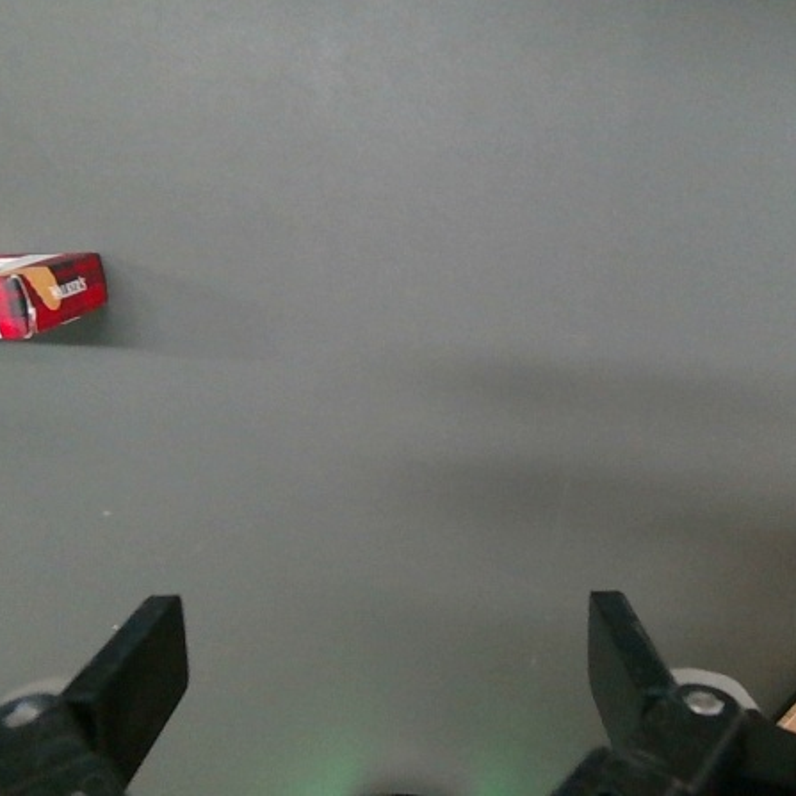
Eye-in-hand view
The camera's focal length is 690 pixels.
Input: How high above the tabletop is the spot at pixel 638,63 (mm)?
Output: Its height is 0 mm.
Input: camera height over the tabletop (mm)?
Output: The camera is at 522 mm.
